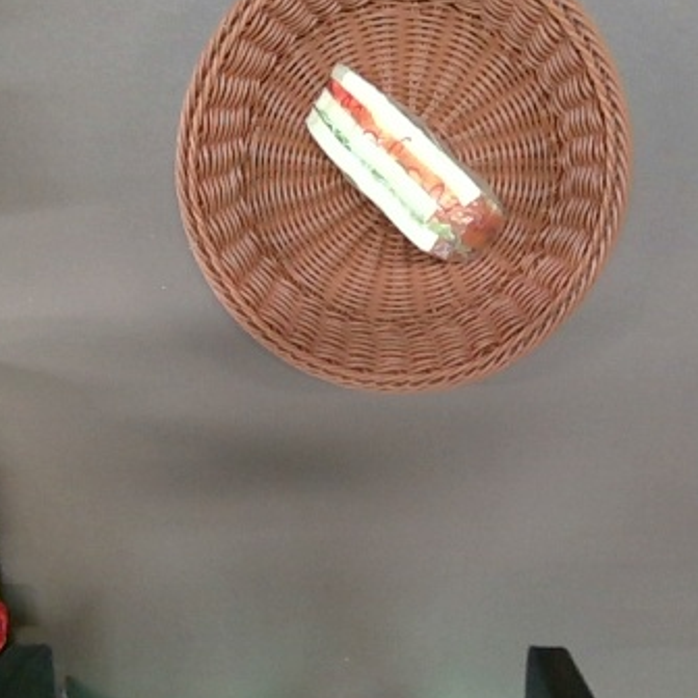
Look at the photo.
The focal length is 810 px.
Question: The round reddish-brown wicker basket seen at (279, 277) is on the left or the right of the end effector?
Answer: Looks like left.

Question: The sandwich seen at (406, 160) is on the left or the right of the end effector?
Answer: Looks like right.

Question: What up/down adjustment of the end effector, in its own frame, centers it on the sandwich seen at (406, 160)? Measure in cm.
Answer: It's 14.0 centimetres up in the gripper's frame.

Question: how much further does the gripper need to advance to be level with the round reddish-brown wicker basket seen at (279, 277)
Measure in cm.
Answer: 43.9 centimetres or so.

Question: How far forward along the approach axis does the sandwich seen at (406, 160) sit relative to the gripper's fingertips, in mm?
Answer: Looks like 338 millimetres.

